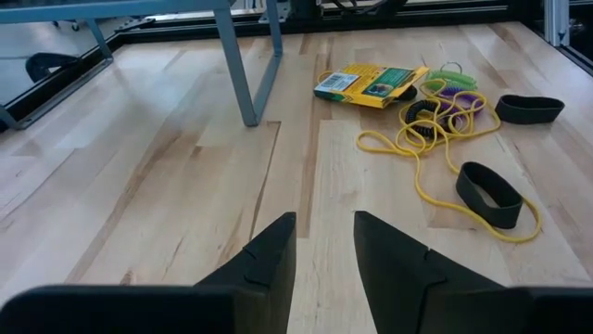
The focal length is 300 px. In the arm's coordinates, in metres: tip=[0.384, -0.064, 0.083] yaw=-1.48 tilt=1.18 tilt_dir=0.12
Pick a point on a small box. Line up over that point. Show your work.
Small box: at (367, 84)
Spot straight below the gripper: (329, 326)
Error right in the picture ~ 0.061 m
Error up in the picture ~ 0.246 m
Picture right, in the arm's axes = (cos(yaw), sin(yaw)) = (cos(-1.48), sin(-1.48)) = (0.091, -0.996)
Picture up, in the arm's axes = (-sin(yaw), cos(yaw)) = (0.996, 0.091)
Move = error right * picture right + error up * picture up = 0.061 * (0.091, -0.996) + 0.246 * (0.996, 0.091) = (0.251, -0.038) m
Goal = tip + move = (0.384, -0.064) + (0.251, -0.038) = (0.635, -0.102) m
Length of the move = sqrt(0.251**2 + (-0.038)**2) = 0.254 m
Lined up before moving (within 0.02 m)? 0.254 >= 0.02, so no
